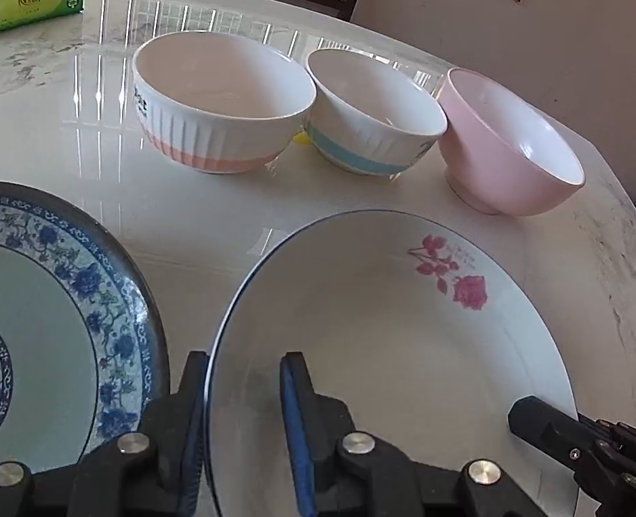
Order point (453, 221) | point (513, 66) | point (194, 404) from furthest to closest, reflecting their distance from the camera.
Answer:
point (513, 66) > point (453, 221) > point (194, 404)

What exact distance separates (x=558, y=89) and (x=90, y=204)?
5.322ft

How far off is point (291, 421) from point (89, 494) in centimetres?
5.0

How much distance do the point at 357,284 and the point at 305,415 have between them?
0.08 metres

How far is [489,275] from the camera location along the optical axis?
0.19 m

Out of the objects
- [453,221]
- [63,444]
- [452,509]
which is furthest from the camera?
[453,221]

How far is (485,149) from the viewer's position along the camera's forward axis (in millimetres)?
283

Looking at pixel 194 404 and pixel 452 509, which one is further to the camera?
pixel 194 404

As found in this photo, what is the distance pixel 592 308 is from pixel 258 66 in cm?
37.3

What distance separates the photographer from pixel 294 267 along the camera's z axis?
0.459ft

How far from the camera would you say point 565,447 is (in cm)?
14.3

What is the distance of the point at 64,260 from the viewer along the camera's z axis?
0.17 meters

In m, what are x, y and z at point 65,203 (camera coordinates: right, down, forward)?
(-0.120, -0.027, 0.172)

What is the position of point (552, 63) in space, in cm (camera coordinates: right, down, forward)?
(87.8, -67.6, 120.7)

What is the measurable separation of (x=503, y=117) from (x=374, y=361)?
0.32m

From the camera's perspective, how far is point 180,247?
216mm

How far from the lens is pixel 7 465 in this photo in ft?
0.18

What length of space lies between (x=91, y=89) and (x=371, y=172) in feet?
0.75

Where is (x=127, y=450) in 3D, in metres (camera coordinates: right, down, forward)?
(-0.036, 0.038, 0.069)

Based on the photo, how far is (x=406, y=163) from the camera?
28.8 centimetres

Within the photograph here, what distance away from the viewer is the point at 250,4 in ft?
1.65

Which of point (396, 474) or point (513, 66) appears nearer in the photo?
point (396, 474)

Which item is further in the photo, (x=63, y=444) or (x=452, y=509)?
(x=63, y=444)
